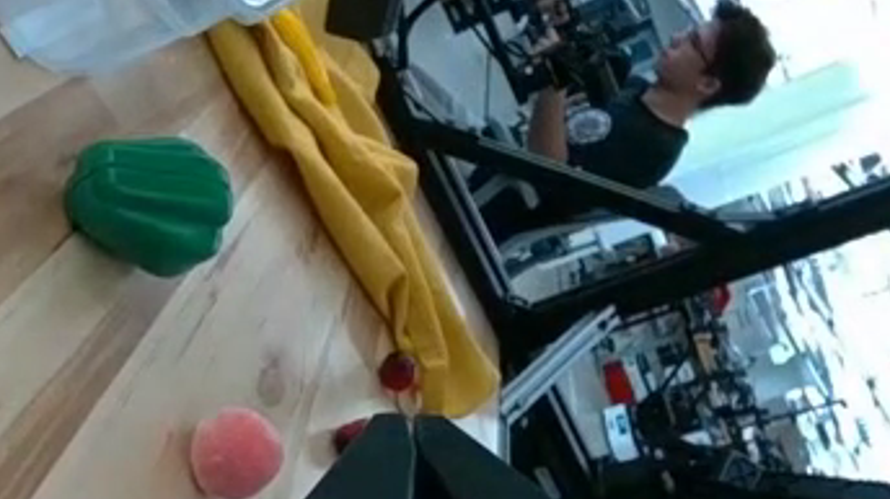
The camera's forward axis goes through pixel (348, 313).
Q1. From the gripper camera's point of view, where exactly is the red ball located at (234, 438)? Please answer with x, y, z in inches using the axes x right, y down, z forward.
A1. (-1.6, 1.8, 11.9)

